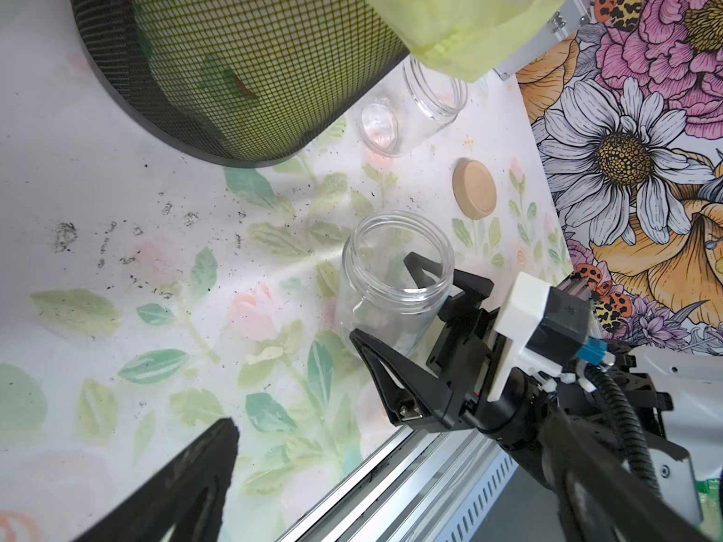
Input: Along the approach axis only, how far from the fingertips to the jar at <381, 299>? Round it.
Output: 0.13 meters.
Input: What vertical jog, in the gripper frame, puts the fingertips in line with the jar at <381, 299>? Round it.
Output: Down by 0.04 meters.
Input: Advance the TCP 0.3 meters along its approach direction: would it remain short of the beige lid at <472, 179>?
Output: Yes.
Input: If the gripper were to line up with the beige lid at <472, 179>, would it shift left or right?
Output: Right.
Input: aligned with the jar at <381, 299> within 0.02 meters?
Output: No.
